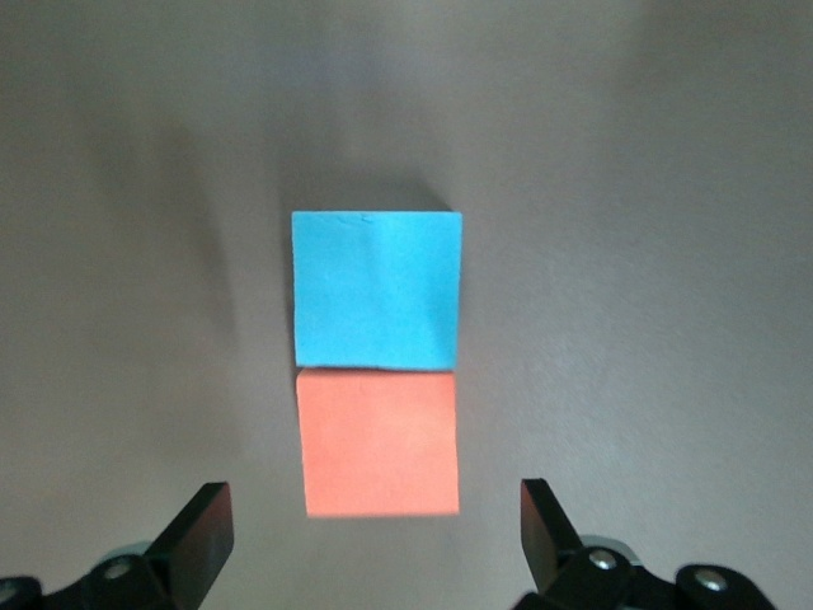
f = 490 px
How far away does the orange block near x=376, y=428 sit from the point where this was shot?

Approximately 195 millimetres.

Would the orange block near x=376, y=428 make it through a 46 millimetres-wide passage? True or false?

false

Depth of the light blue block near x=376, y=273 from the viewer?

Close to 180 millimetres.

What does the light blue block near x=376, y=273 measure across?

My estimate is 60 millimetres.

